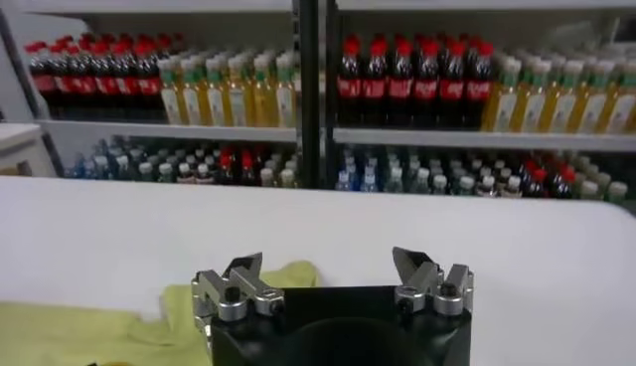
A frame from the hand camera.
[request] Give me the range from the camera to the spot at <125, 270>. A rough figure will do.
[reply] 14in
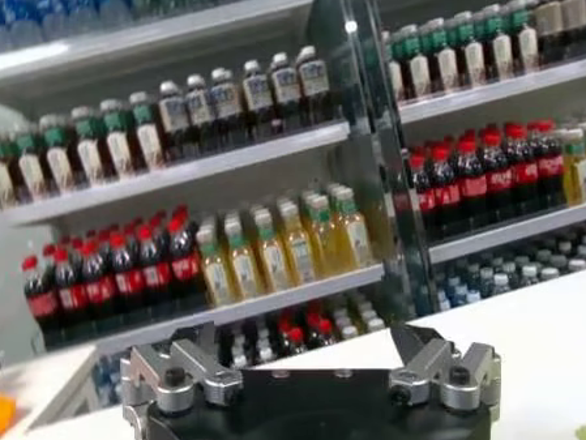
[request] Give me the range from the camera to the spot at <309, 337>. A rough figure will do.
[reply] 43in
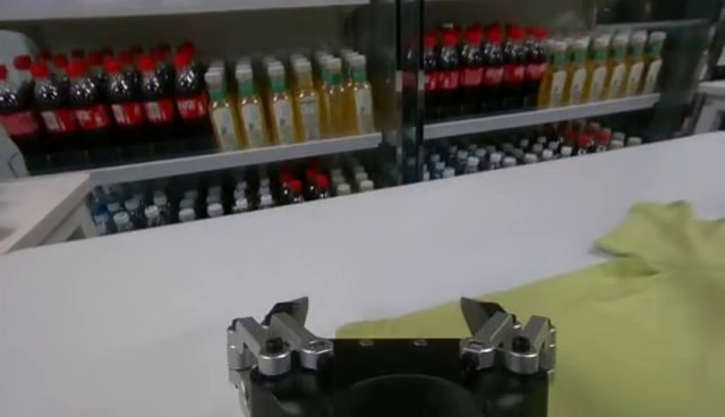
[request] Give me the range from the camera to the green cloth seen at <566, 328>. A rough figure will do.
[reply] 12in
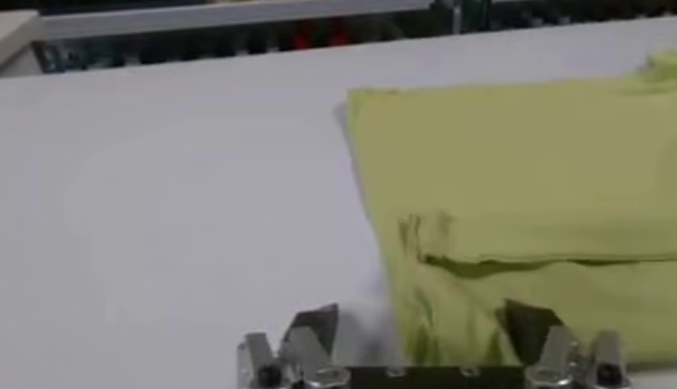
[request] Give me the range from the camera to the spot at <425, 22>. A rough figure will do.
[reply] 42in
